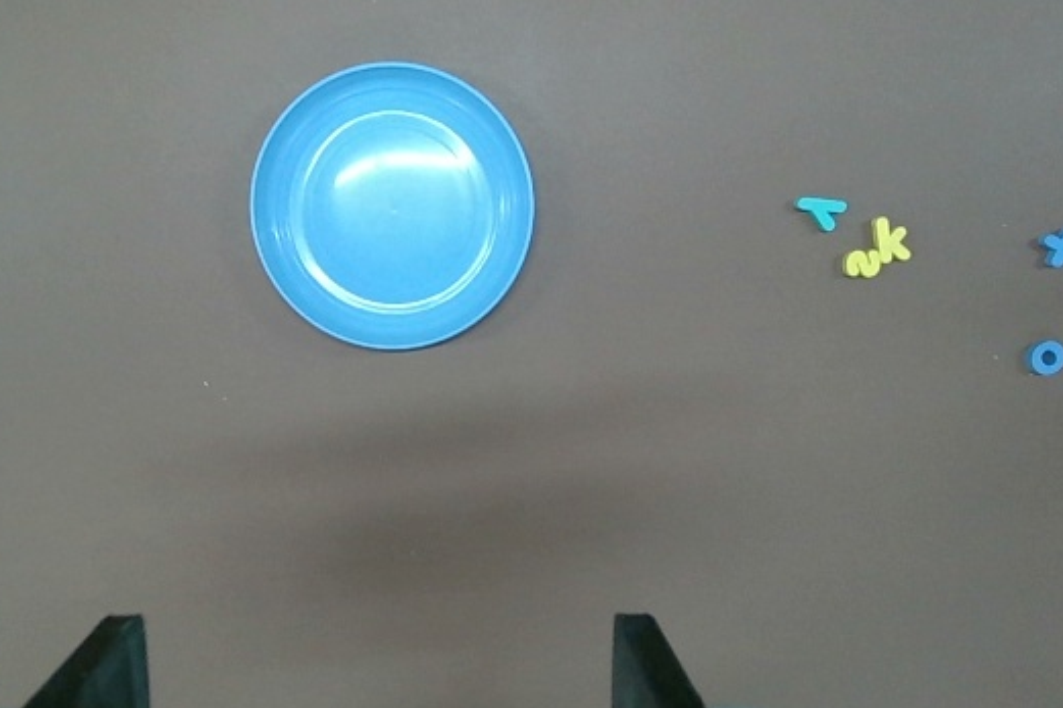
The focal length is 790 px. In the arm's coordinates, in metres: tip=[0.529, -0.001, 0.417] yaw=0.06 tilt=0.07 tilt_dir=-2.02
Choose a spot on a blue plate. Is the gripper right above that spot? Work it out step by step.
Blue plate: pixel (392, 196)
Where the gripper would land: (438, 336)
Gap right in the picture: about -0.031 m
Gap up in the picture: about 0.099 m
Picture right, in the arm's axes = (cos(yaw), sin(yaw)) = (cos(0.06), sin(0.06)) = (0.998, 0.060)
Picture up, in the arm's axes = (-sin(yaw), cos(yaw)) = (-0.060, 0.998)
Move = gap right * picture right + gap up * picture up = -0.031 * (0.998, 0.060) + 0.099 * (-0.060, 0.998) = (-0.037, 0.097) m
New position = tip + move = (0.529, -0.001) + (-0.037, 0.097) = (0.492, 0.096) m
Length of the move = sqrt((-0.037)^2 + 0.097^2) = 0.104 m
Lined up (within 0.02 m)? 0.104 >= 0.02, so no
